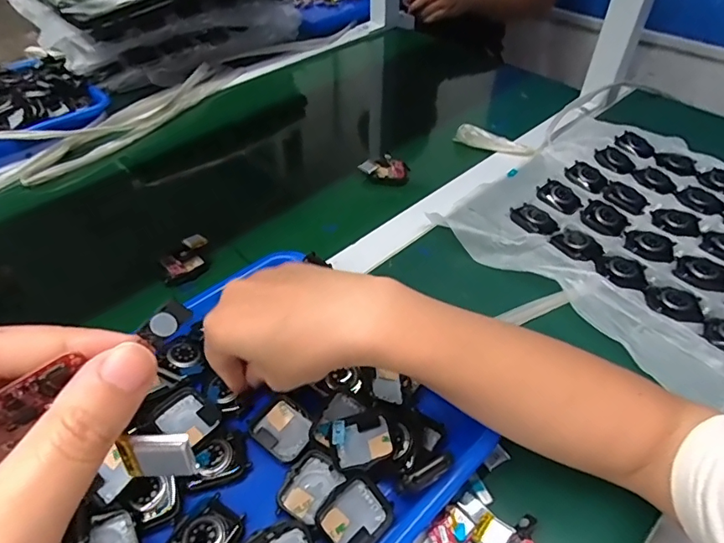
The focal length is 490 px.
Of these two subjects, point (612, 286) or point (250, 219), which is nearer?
point (612, 286)

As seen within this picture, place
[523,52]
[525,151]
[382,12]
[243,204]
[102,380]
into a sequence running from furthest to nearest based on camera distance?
1. [243,204]
2. [523,52]
3. [382,12]
4. [525,151]
5. [102,380]

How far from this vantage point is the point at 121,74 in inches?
28.99

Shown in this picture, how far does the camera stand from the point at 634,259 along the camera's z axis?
0.467 m

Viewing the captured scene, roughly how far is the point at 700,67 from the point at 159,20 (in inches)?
37.86

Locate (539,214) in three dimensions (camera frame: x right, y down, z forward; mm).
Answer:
(184, -59, 510)

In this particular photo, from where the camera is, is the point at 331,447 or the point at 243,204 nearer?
the point at 331,447

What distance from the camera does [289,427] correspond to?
13.59 inches

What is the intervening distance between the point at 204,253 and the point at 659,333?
1.390 feet

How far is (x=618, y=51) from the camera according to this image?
24.89 inches

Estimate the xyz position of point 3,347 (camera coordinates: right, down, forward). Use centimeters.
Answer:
(-8.9, 1.9, 12.2)

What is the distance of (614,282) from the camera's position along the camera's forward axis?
0.447 m

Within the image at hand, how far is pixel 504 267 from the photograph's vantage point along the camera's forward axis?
46.7cm

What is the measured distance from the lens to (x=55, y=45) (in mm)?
756

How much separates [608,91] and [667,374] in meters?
0.420

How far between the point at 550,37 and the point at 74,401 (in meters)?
1.309

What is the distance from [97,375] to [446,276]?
389mm

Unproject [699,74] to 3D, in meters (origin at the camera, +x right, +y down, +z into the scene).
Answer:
(0.652, -0.382, 0.953)

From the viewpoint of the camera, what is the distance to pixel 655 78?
3.453ft

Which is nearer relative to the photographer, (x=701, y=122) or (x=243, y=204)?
(x=701, y=122)

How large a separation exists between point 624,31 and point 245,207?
6.280ft

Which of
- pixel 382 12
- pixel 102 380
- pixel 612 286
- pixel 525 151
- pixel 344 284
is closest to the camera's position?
pixel 102 380

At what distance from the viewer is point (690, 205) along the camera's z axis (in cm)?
51.3
